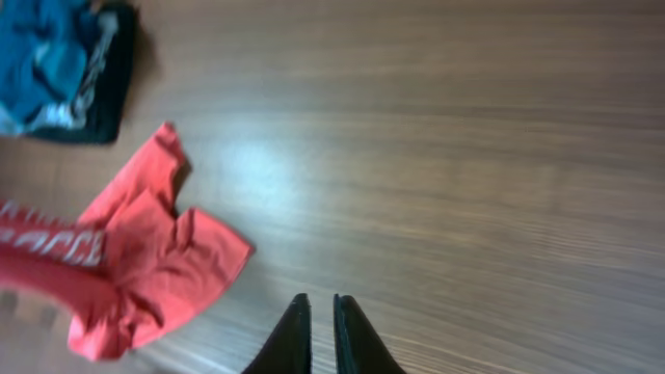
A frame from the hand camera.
Camera-to-spot at (443, 18) range? Round it.
Answer:
About 0.42m
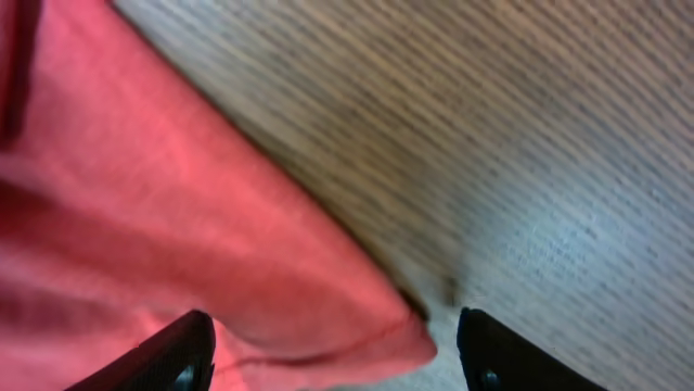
Camera-to-spot at (23, 98) range? Round it.
Answer:
About 0.08m
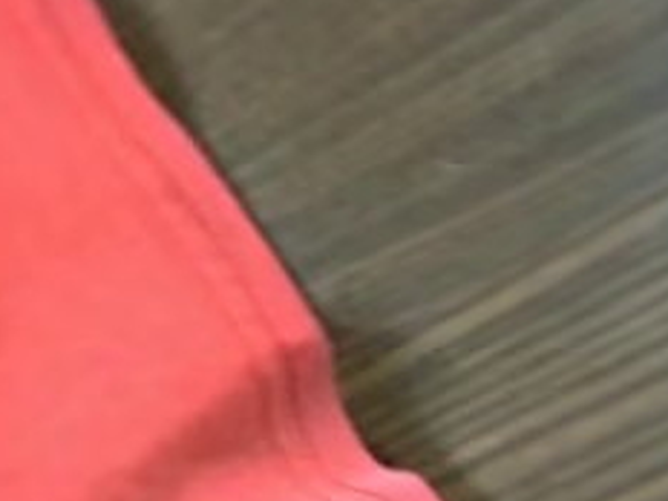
Camera-to-spot at (557, 447) range? Round it.
Answer:
About 0.20m
